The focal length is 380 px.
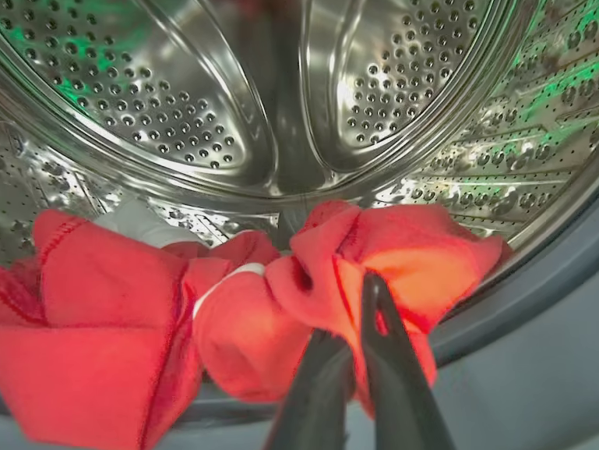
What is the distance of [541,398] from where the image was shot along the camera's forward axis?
128 millimetres

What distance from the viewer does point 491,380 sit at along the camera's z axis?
0.145 metres

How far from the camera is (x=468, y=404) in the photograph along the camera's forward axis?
0.144 metres

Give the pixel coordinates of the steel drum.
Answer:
(184, 65)

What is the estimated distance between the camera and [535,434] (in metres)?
0.122

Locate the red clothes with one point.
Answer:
[106,320]

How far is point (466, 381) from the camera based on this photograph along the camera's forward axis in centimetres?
15.2
